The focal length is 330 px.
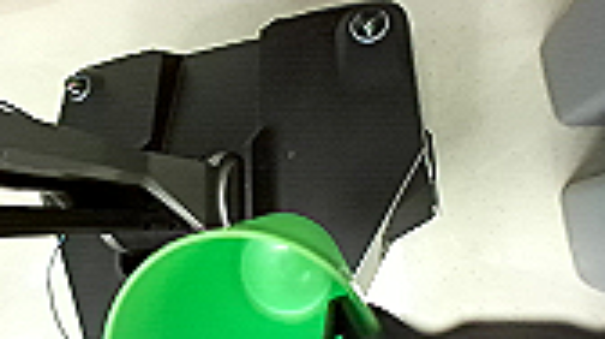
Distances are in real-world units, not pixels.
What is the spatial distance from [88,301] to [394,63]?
565 millimetres

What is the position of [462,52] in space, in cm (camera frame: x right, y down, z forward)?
(35.3, -25.7, 71.3)

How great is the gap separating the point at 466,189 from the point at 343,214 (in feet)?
1.258

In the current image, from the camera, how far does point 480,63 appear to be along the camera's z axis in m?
0.699

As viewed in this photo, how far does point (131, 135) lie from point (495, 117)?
2.292ft

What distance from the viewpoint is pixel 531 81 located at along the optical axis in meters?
0.667

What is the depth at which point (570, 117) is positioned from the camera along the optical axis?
0.600 metres

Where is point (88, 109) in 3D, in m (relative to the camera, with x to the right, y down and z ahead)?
(-0.393, -0.109, 0.597)

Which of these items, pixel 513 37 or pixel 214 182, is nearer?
pixel 214 182

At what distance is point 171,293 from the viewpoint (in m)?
0.149

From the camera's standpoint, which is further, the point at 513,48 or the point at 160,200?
the point at 513,48

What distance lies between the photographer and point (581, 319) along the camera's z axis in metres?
0.583

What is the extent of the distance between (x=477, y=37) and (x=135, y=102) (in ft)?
2.333

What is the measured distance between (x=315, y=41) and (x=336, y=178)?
0.218 m

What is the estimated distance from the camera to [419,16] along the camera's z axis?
29.72 inches

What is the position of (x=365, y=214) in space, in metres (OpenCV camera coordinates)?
(0.077, 0.055, 0.394)

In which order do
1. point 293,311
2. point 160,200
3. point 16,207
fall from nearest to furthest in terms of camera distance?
point 293,311 < point 16,207 < point 160,200

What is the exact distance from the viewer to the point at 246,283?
0.614 feet

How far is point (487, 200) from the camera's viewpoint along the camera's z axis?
648mm

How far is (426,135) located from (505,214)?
0.330 meters

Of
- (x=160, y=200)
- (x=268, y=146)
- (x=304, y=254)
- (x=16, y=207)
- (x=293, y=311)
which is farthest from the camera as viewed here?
(x=268, y=146)

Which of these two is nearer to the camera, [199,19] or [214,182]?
[214,182]

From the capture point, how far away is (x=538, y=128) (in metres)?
0.648
